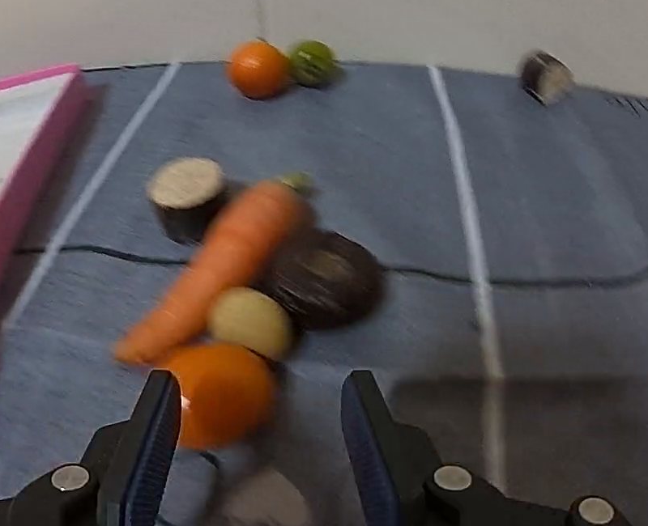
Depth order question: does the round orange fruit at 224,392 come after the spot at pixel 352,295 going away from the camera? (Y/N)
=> N
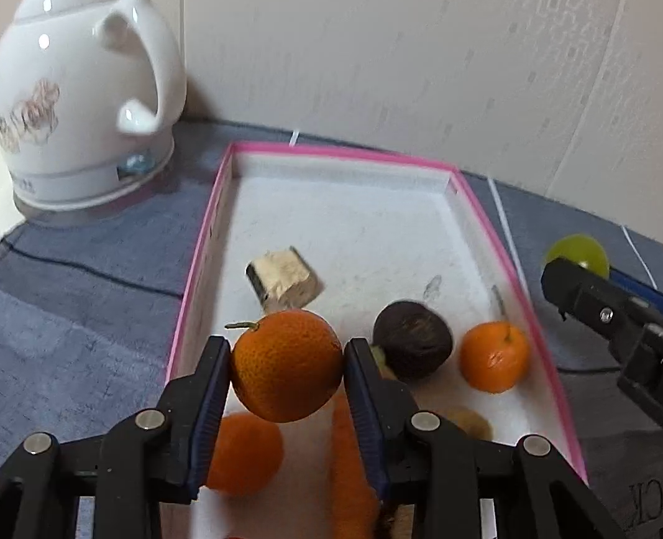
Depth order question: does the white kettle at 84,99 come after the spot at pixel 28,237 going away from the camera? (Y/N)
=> N
